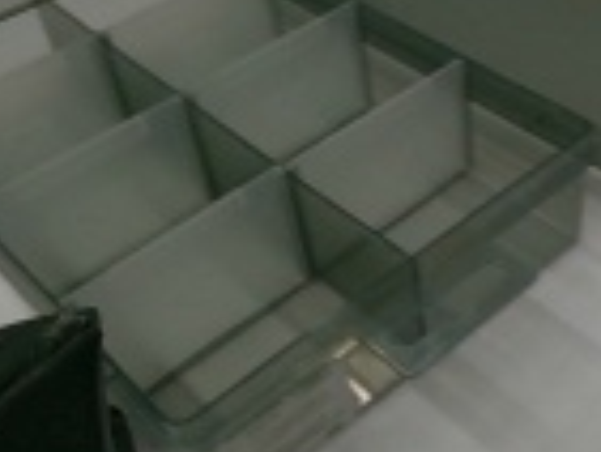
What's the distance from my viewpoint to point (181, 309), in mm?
About 242 mm
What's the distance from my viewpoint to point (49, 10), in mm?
About 329 mm
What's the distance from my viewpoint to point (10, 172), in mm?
About 308 mm
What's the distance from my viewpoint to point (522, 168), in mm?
About 267 mm
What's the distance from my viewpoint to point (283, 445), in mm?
About 213 mm
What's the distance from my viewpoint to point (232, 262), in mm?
About 245 mm
